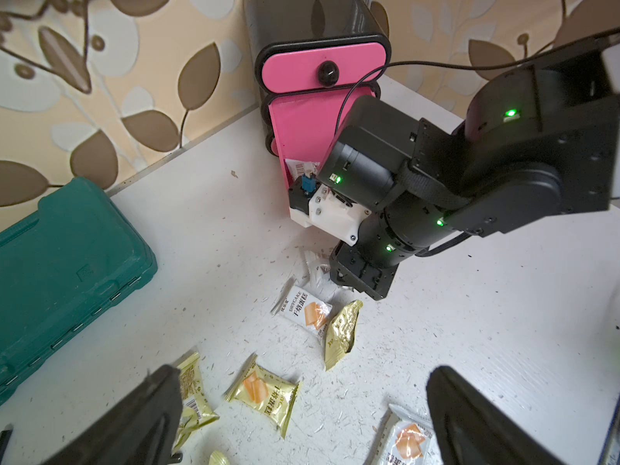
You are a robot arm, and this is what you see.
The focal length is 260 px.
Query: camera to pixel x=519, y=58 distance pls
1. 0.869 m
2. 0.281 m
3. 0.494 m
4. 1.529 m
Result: 3
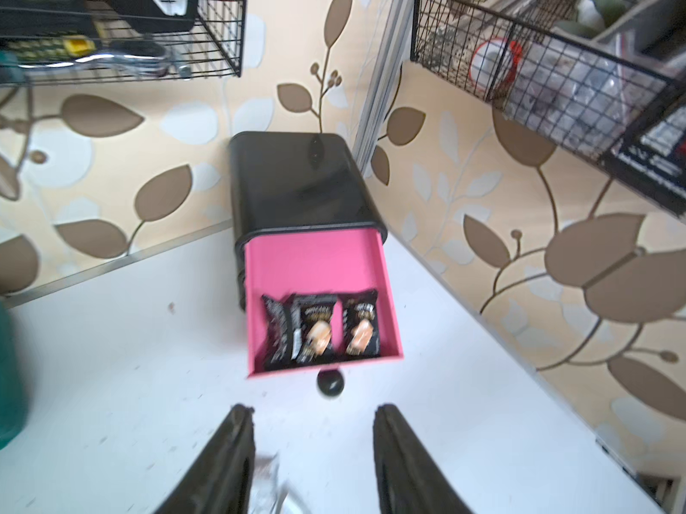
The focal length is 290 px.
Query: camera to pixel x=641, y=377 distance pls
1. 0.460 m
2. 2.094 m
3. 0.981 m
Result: 1
